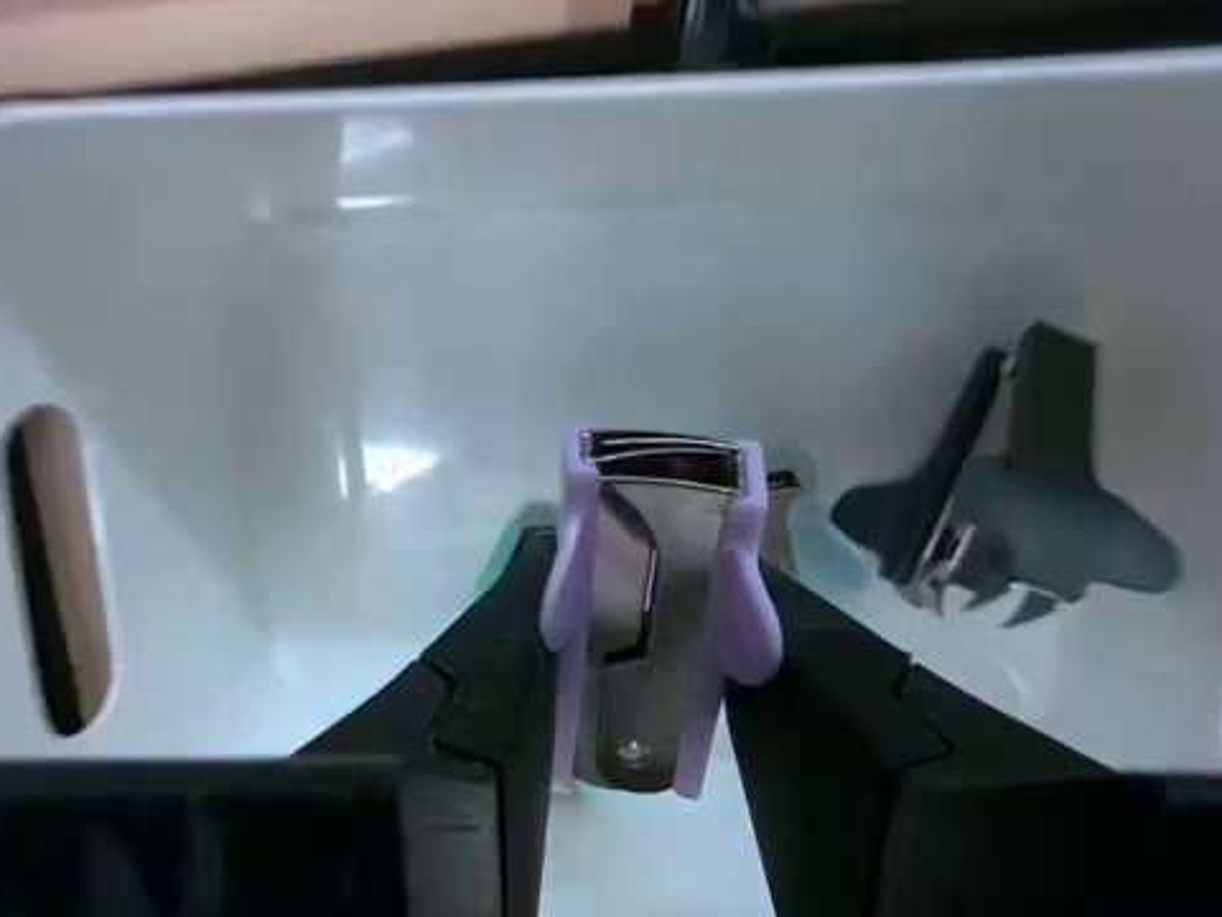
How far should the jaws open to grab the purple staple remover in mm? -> 24 mm
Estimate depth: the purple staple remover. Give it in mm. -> 94 mm
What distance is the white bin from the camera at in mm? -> 187 mm
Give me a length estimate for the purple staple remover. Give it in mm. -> 42 mm
